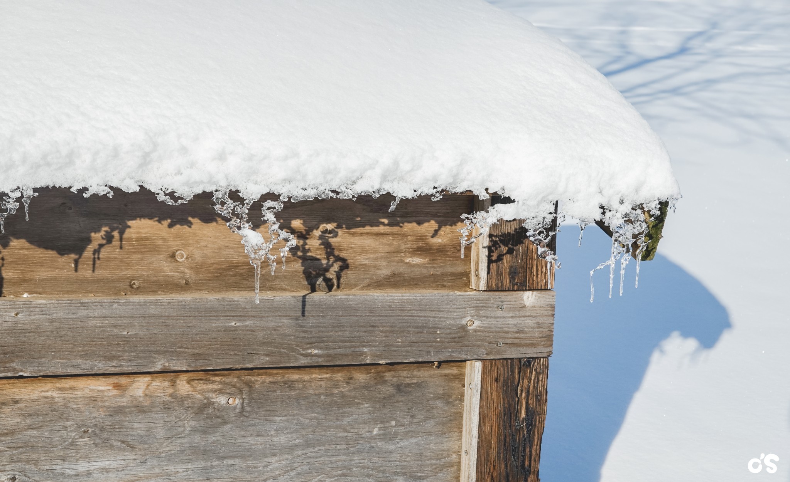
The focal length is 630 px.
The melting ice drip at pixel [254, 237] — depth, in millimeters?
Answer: Roughly 1250 millimeters
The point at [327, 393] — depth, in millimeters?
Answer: Roughly 1485 millimeters
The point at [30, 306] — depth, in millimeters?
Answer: Roughly 1322 millimeters
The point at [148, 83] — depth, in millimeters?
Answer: Roughly 1124 millimeters
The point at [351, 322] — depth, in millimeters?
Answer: Roughly 1428 millimeters
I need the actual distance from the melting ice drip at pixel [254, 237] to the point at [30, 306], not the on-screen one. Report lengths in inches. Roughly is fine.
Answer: Roughly 20 inches
